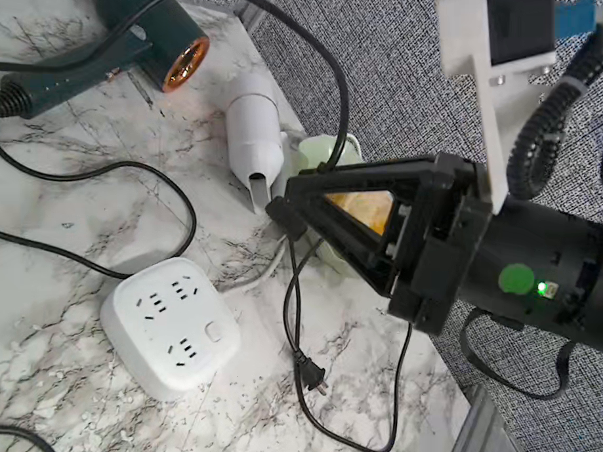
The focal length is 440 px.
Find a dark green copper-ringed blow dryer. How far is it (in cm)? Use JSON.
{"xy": [164, 44], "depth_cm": 45.7}
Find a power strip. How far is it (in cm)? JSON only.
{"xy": [168, 323], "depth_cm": 34.7}
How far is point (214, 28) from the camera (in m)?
0.643
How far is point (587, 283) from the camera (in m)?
0.193
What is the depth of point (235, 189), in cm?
52.2
